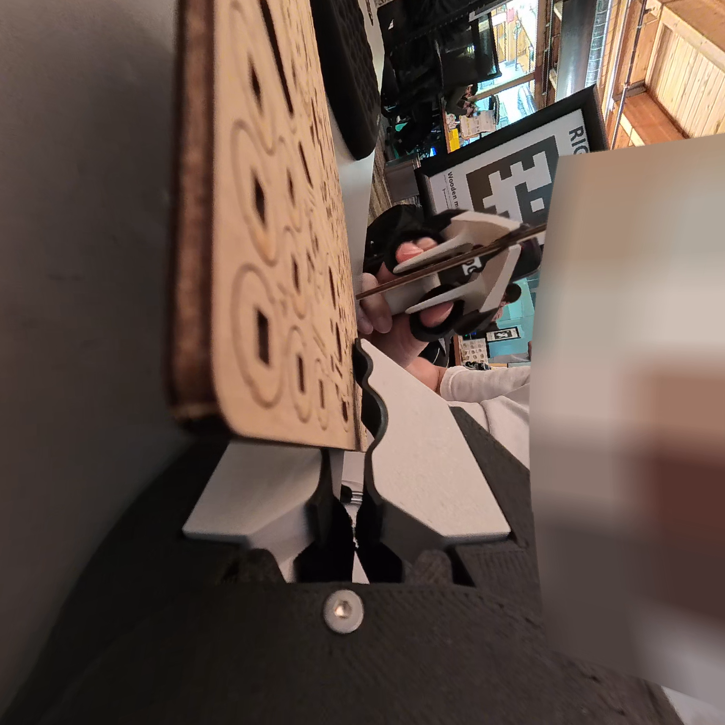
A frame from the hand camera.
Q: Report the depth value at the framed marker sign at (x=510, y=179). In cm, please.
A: 65.6 cm
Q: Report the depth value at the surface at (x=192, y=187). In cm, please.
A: 3.7 cm
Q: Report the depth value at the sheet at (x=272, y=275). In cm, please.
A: 5.3 cm
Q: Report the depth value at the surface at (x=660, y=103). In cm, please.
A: 513.4 cm
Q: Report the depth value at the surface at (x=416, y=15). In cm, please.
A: 142.2 cm
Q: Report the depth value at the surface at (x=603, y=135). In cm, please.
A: 59.6 cm
